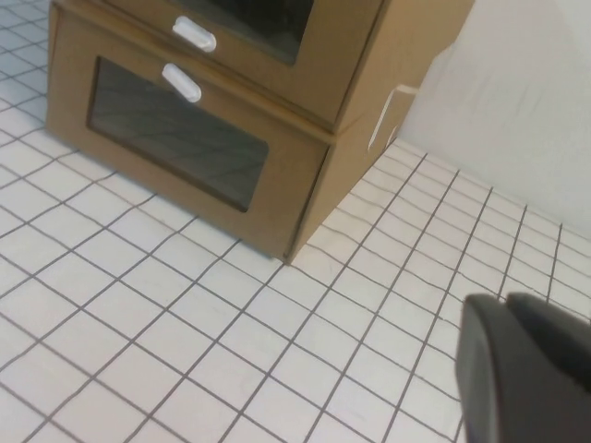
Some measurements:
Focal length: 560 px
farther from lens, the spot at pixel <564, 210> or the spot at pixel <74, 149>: the spot at pixel <564, 210>
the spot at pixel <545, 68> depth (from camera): 0.66 m
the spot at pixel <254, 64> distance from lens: 0.45 m
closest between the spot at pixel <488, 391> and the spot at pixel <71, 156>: the spot at pixel <488, 391>
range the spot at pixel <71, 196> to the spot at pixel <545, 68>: 0.54 m
